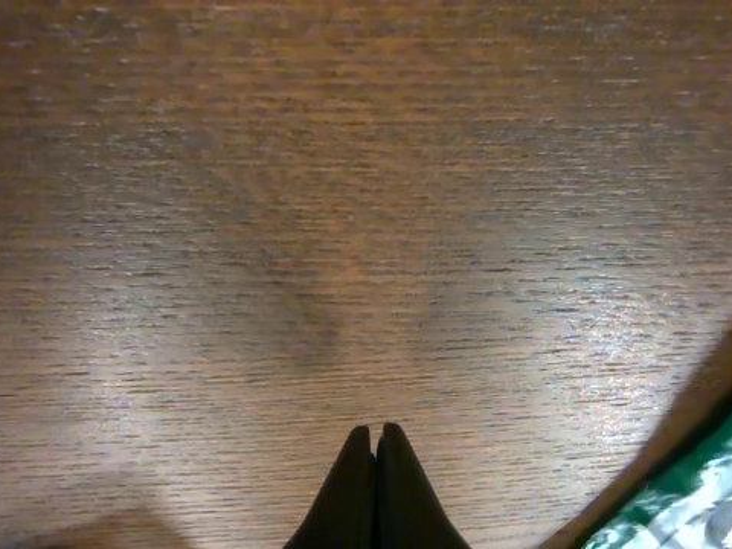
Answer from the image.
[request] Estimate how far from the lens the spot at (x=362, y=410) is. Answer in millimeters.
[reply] Approximately 114 mm.
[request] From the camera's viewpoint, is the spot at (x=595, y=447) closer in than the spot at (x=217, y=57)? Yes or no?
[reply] No.
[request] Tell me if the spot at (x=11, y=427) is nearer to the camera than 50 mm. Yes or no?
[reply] No.
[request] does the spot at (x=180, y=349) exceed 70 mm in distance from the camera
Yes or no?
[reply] Yes.
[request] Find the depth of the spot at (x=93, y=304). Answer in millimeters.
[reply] Approximately 98 mm.
